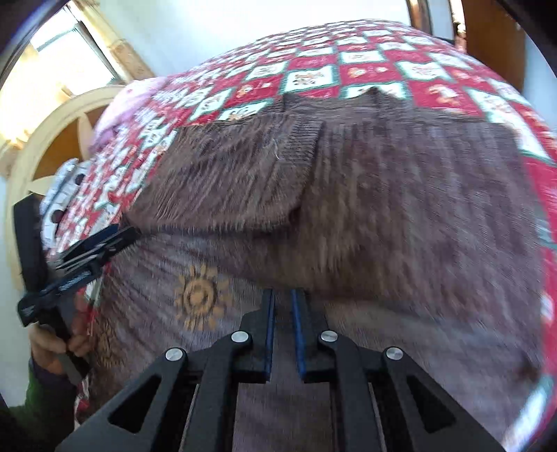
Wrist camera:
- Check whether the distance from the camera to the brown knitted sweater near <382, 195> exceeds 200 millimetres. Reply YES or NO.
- NO
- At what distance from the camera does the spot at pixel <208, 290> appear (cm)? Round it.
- 14 centimetres
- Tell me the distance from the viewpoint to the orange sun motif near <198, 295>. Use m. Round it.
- 0.14 metres
